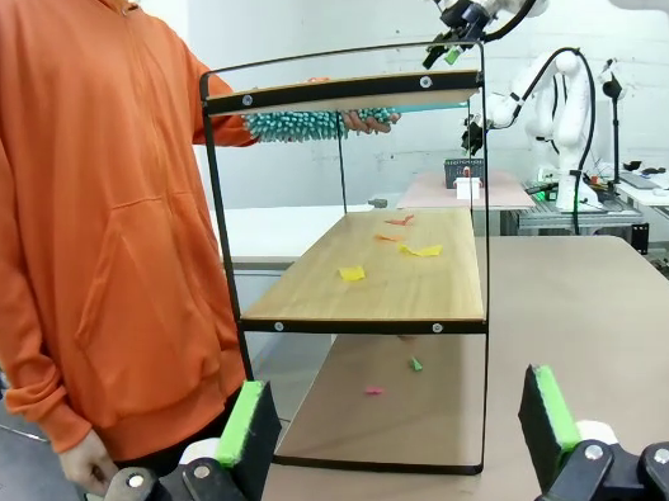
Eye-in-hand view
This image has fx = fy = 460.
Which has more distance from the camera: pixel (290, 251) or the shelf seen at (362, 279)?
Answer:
pixel (290, 251)
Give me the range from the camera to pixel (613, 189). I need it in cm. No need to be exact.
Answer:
approximately 206 centimetres
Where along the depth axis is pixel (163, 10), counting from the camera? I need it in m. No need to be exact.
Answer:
approximately 1.74 metres
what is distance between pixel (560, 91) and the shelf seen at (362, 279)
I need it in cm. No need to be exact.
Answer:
approximately 244 centimetres
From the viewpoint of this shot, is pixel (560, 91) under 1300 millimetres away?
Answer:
no
